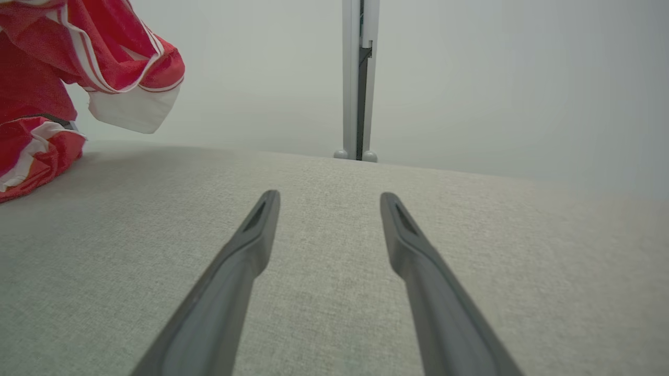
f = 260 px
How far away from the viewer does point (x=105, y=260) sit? 21.2 centimeters
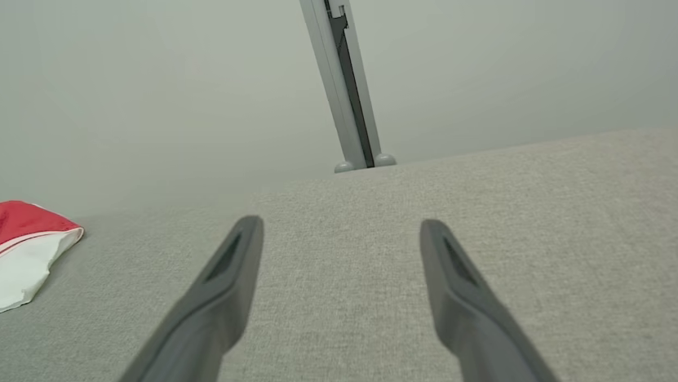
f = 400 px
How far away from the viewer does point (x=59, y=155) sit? 86.0 centimeters
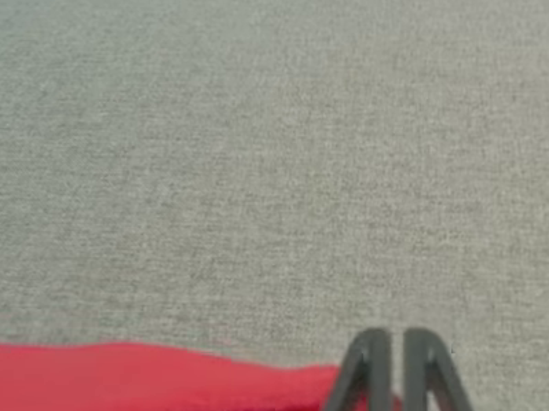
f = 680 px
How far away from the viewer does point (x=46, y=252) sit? 20.8 centimeters
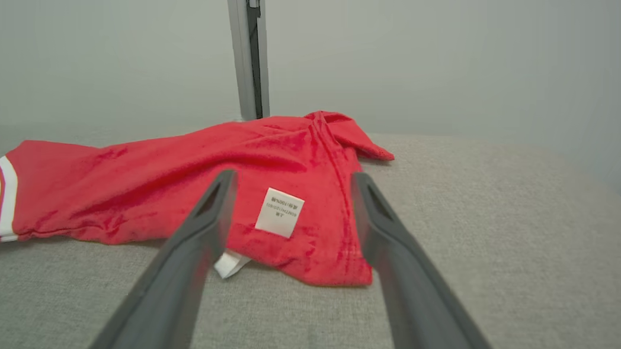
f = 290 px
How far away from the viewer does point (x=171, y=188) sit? 23.0 centimeters
